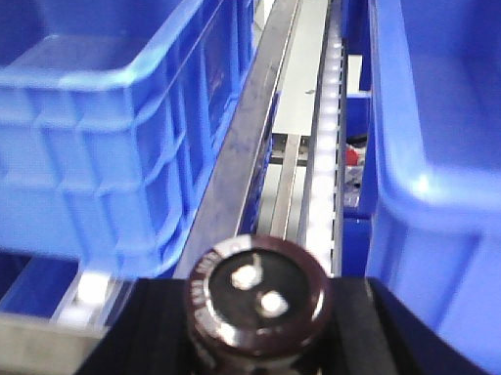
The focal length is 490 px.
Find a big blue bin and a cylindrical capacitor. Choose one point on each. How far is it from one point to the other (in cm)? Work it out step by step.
Big blue bin: pixel (470, 246), depth ≈ 21.8 cm
Cylindrical capacitor: pixel (257, 290), depth ≈ 9.5 cm
Difference across the image ≈ 9.6 cm
Depth difference = 21.8 − 9.5 = 12.3 cm
Distance = √(difference across the image² + depth difference²) = √(9.6² + 12.3²) = 15.6 cm
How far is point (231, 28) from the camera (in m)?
0.526
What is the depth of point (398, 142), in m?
0.211
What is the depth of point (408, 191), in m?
0.195
